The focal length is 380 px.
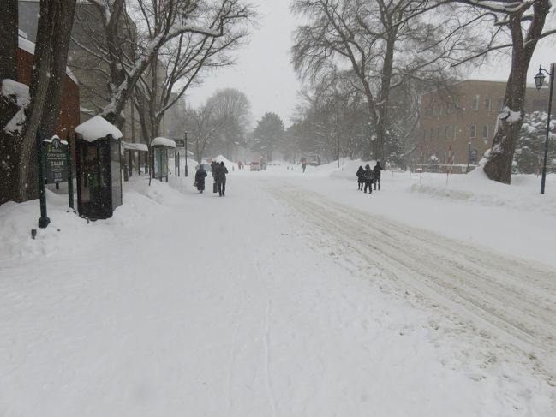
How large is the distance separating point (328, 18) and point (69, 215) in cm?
2373

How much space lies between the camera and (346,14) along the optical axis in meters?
25.3

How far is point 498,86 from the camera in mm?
49939

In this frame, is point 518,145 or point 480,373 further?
point 518,145

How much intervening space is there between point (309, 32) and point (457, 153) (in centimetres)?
3537

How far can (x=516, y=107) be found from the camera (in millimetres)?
15683

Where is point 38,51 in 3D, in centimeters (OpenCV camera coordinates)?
(-459, -301, 728)

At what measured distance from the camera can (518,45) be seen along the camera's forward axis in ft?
50.1

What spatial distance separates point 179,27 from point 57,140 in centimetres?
753

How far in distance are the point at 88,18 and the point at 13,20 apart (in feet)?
36.8

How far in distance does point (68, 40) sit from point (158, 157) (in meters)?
11.6

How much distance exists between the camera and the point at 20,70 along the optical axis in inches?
503

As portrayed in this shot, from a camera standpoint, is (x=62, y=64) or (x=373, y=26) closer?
(x=62, y=64)

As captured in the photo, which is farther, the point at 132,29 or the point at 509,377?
the point at 132,29

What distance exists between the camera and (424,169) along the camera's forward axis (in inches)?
1866

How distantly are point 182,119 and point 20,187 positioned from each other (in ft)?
171

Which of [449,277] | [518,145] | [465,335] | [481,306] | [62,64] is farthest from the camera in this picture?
[518,145]

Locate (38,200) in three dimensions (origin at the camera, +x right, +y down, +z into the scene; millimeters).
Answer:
(-4809, -156, 7592)

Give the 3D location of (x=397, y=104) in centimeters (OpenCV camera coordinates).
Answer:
(1034, -900, 3292)

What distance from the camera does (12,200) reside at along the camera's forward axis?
24.6ft

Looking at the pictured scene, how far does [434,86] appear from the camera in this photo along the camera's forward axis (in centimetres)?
2717

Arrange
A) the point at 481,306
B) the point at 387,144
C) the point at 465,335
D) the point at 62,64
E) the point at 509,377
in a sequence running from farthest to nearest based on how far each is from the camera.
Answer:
the point at 387,144 > the point at 62,64 > the point at 481,306 > the point at 465,335 > the point at 509,377

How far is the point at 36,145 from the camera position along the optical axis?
7795mm
